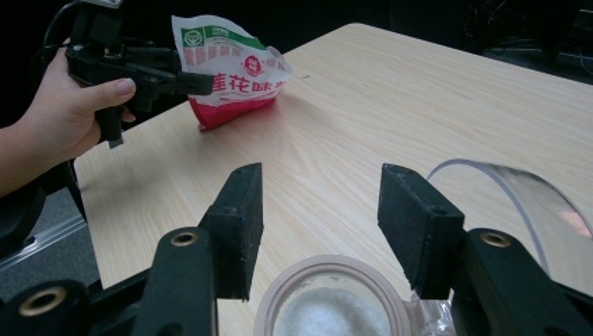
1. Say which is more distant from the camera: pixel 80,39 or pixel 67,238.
pixel 67,238
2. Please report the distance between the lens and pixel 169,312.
0.048m
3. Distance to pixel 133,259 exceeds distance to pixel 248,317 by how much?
0.058m
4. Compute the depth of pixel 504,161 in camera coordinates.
0.322m
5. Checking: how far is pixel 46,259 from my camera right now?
1.188m
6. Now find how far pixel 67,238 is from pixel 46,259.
0.098m
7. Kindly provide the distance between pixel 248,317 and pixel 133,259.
0.143m
